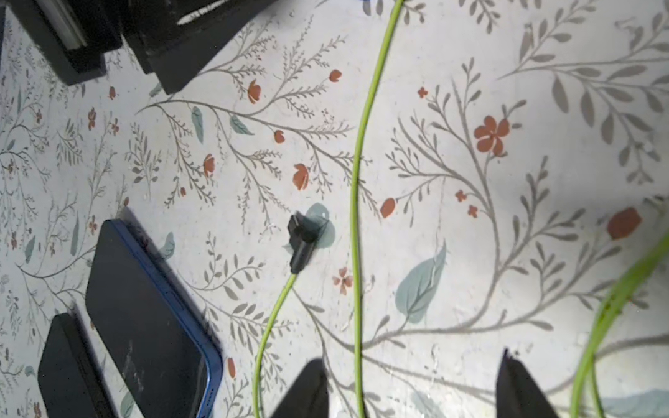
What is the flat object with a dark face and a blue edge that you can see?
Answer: It looks like a smartphone.
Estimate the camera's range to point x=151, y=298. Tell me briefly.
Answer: About 28.1 cm.
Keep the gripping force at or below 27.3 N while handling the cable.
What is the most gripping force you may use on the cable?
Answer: 27.3 N
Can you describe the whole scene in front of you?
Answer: I'm looking at a pale surface printed with leafy branches and small reddish flowers. Yellow-green cable runs across it, with a small black connector on one end near the middle. Dark flat devices lie at the lower left, and part of a black object shows at the upper left.
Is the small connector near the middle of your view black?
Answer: Yes, the connector near the middle is black.
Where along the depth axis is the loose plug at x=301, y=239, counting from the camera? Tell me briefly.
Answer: Roughly 19.3 cm from the viewpoint.
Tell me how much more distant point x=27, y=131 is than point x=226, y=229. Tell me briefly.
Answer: Point x=27, y=131 sits 23.3 cm further back.
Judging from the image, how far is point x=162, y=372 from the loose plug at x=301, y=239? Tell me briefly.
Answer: 13.3 cm or so.
